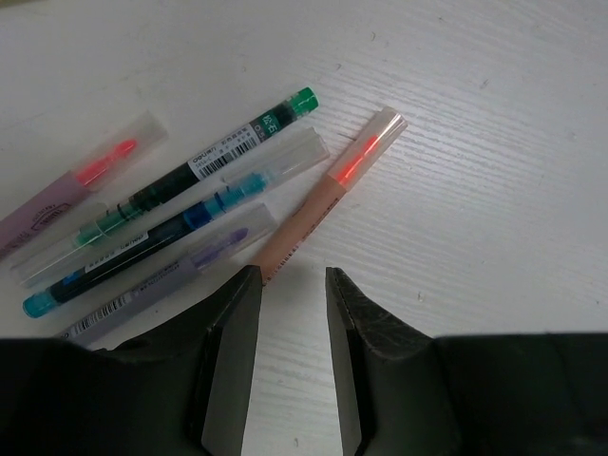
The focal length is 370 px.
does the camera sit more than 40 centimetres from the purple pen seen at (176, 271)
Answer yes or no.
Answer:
No.
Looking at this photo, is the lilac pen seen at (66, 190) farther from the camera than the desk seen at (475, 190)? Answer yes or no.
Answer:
No.
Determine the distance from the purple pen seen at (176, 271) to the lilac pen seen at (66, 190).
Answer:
approx 5.4 centimetres
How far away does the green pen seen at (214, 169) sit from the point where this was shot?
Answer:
Around 15.3 centimetres.
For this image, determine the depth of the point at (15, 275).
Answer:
Somewhere near 15.4 centimetres.
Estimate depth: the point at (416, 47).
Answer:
Approximately 16.1 centimetres.
